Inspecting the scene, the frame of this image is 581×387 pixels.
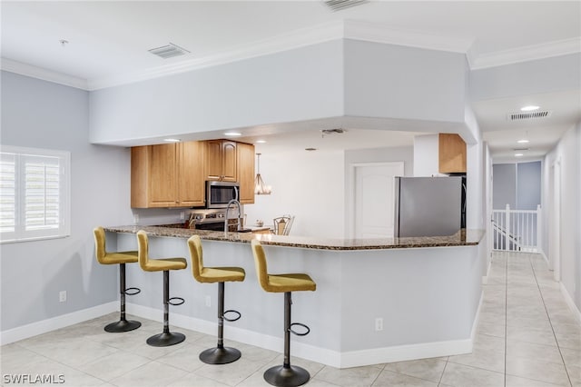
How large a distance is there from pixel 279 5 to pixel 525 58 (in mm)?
2222

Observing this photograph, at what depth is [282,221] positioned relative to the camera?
7.72 m

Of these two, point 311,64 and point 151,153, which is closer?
point 311,64

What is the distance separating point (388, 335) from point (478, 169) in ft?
8.15

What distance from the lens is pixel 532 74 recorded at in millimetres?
3189

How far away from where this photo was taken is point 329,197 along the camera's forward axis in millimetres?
8094

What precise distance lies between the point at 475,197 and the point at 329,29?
111 inches

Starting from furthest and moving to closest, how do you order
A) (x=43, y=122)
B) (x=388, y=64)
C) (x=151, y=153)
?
(x=151, y=153) → (x=43, y=122) → (x=388, y=64)

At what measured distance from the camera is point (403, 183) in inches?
161

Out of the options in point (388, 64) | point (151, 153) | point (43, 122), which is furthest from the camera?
point (151, 153)

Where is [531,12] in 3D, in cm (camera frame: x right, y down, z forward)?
(164, -123, 252)

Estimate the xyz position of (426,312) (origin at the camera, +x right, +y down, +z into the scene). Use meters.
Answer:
(1.19, 1.04, 3.23)

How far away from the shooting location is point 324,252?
10.3ft

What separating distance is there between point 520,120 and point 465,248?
1985mm

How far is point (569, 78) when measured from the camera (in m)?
3.05

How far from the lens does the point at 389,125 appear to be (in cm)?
316

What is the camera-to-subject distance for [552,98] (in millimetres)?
3342

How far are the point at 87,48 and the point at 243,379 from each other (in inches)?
122

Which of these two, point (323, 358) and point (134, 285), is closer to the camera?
point (323, 358)

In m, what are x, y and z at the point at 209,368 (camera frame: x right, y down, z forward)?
(-0.67, 1.45, 3.07)

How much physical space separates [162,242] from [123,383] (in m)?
1.66

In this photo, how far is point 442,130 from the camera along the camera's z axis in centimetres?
332

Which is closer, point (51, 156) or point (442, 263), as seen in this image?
point (442, 263)
